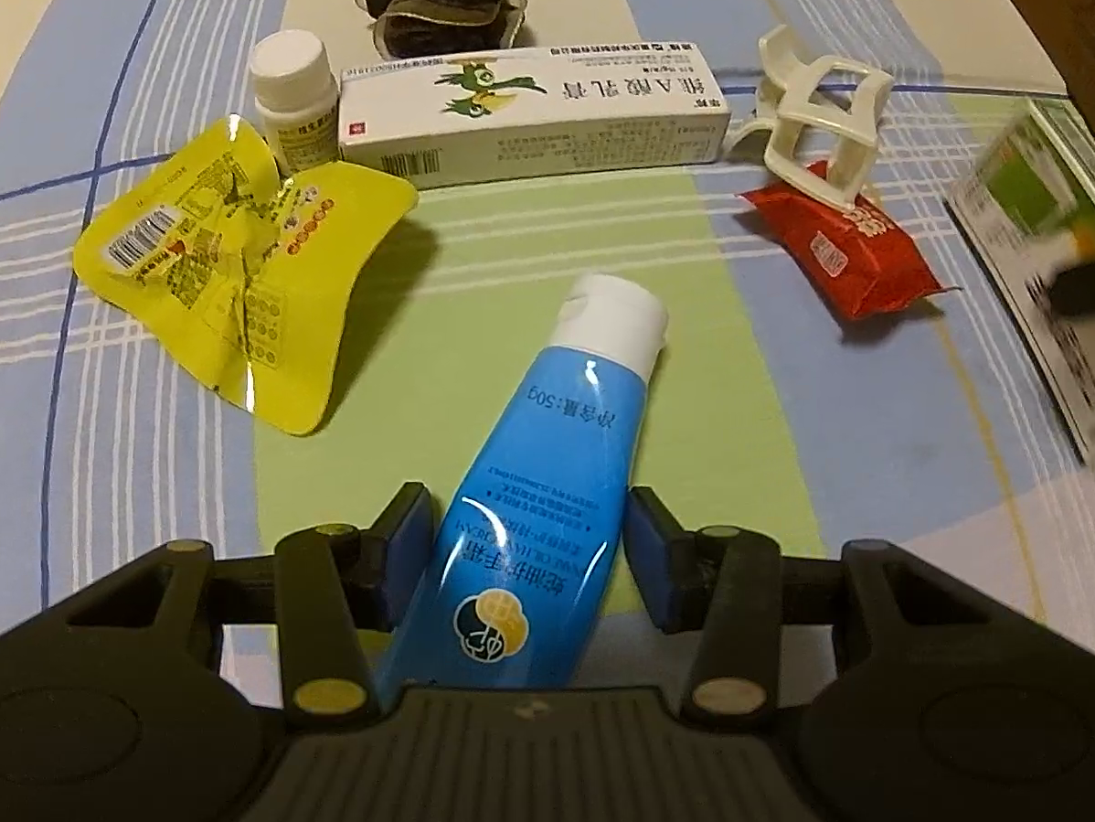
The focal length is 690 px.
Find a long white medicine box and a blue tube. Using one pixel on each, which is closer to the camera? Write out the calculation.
Long white medicine box: pixel (537, 125), depth ≈ 20.3 cm
Blue tube: pixel (557, 477), depth ≈ 14.7 cm
Compare the depths: 14.7 < 20.3
Closer to the camera: blue tube
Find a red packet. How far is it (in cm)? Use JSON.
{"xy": [849, 250], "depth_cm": 18.6}
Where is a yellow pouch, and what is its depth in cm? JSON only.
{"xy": [228, 260], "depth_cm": 18.1}
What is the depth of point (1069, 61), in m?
0.263
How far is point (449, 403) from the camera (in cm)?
18.6
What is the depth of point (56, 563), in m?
0.156
